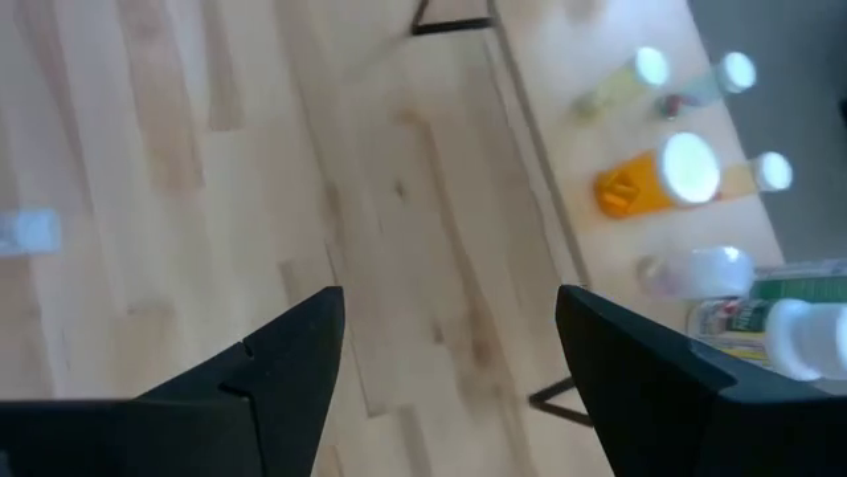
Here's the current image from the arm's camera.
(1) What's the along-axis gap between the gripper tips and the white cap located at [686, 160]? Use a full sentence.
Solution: For the fingertips to be even with the white cap located at [686, 160], the arm must advance 16.0 cm.
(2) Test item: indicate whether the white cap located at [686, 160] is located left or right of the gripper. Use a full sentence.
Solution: Measured against the claw, the white cap located at [686, 160] lies right.
